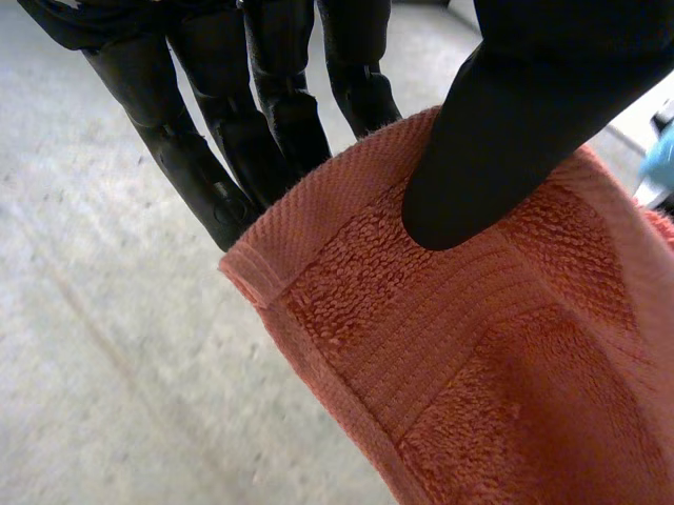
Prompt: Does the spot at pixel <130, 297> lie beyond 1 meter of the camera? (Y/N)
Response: N

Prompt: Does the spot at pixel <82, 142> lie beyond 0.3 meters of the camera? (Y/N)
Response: Y

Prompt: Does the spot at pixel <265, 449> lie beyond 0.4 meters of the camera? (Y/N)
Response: Y

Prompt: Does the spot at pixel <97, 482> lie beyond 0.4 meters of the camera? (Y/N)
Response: Y

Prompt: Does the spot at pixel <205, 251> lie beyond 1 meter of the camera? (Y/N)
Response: N

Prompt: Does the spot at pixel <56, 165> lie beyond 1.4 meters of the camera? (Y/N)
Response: N

